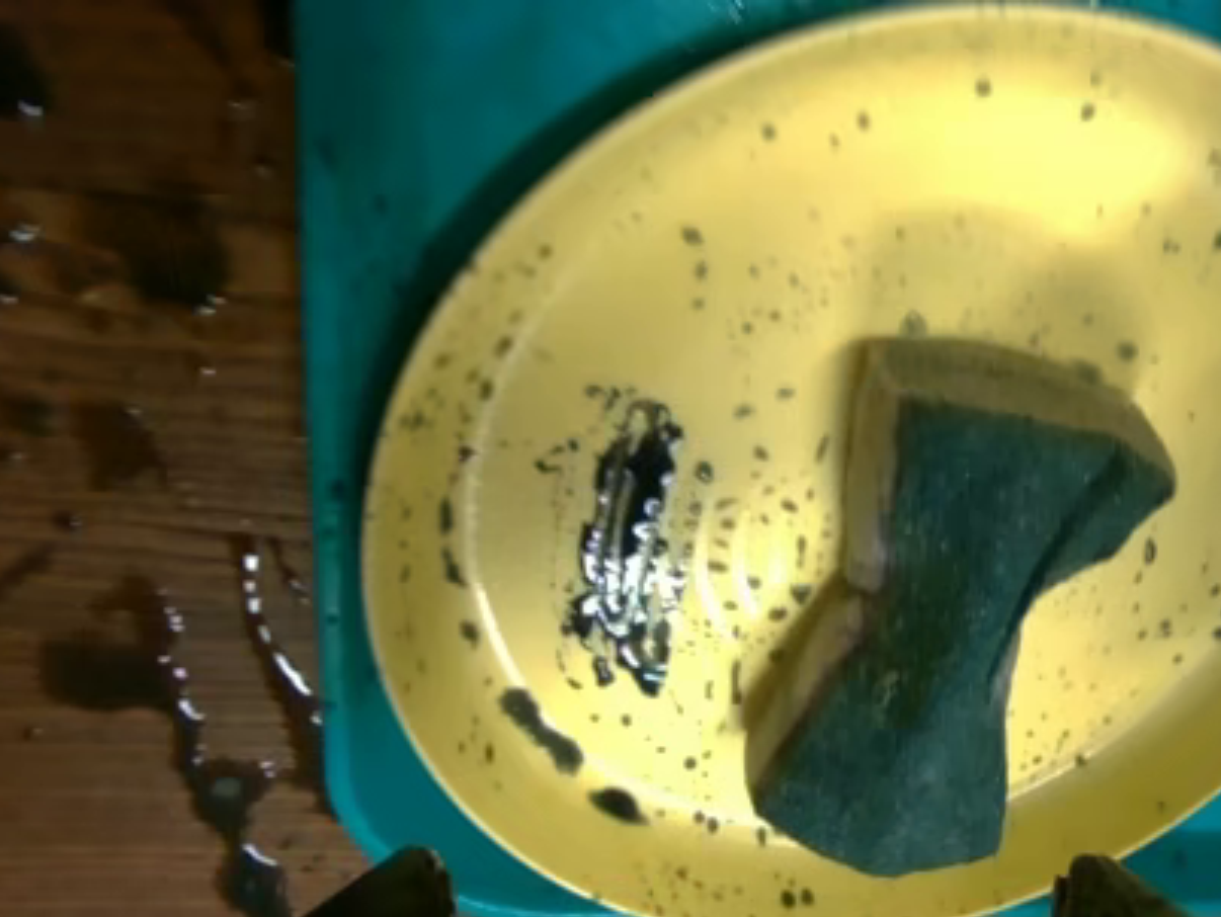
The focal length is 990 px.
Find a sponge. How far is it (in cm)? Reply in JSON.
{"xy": [1009, 472], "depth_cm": 14.8}
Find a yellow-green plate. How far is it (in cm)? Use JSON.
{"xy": [1037, 180], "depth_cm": 15.1}
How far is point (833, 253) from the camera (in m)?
0.154
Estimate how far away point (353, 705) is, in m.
0.176
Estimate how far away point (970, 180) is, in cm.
15.0
